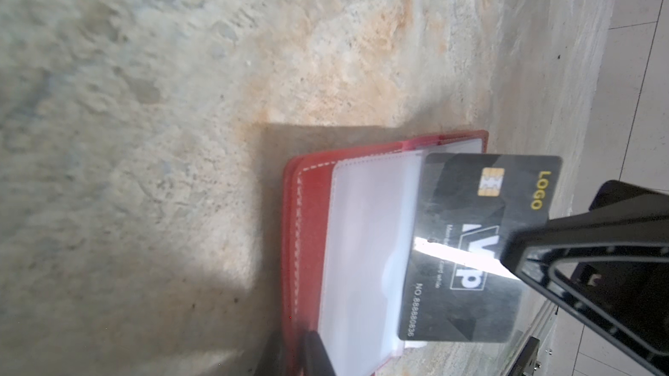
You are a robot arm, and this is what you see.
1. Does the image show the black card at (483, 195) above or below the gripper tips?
Above
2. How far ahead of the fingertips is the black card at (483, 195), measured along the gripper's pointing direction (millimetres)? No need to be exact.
44 mm
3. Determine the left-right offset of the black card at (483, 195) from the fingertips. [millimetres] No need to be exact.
Right 83 mm
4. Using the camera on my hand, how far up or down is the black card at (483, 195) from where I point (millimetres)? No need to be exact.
Up 27 mm
